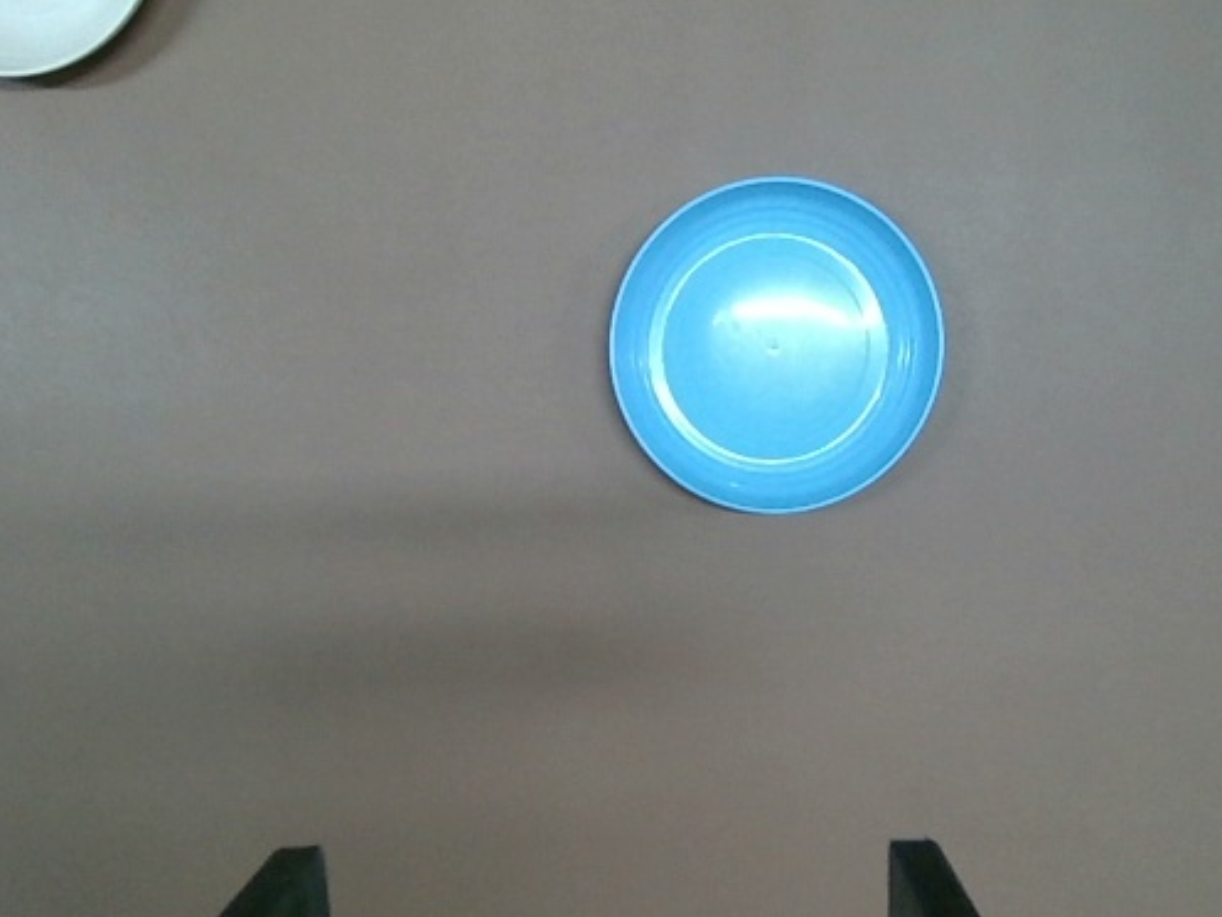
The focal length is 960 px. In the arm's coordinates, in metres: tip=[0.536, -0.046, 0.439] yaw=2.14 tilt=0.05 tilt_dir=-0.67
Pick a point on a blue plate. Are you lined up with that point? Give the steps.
Blue plate: at (775, 340)
Spot straight below the gripper: (686, 512)
Offset right in the image ~ 0.056 m
Offset up in the image ~ 0.106 m
Image right, in the arm's axes = (cos(yaw), sin(yaw)) = (cos(2.14), sin(2.14)) = (-0.539, 0.842)
Image up, in the arm's axes = (-sin(yaw), cos(yaw)) = (-0.842, -0.539)
Move = offset right * image right + offset up * image up = 0.056 * (-0.539, 0.842) + 0.106 * (-0.842, -0.539) = (-0.119, -0.010) m
Target = tip + move = (0.536, -0.046) + (-0.119, -0.010) = (0.417, -0.056) m
Distance to move = sqrt((-0.119)**2 + (-0.010)**2) = 0.119 m
Lined up (within 0.02 m)? 0.119 >= 0.02, so no
